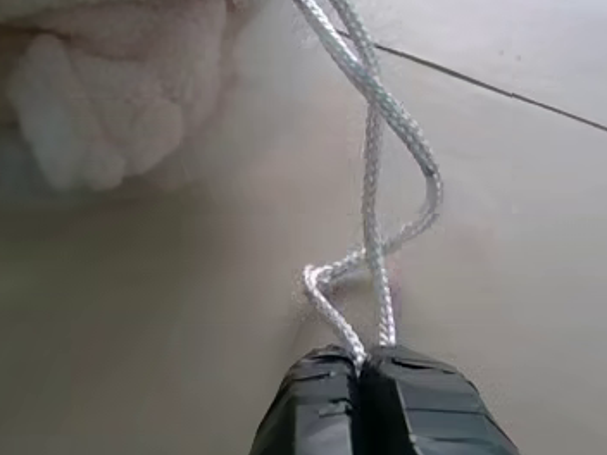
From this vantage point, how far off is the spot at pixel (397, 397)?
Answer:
The depth of the spot at pixel (397, 397) is 7.2 cm.
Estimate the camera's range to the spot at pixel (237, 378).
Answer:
Measured from the camera, the spot at pixel (237, 378) is 12.2 cm away.
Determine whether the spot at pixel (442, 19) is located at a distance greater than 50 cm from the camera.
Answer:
no
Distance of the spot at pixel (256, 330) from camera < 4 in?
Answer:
no
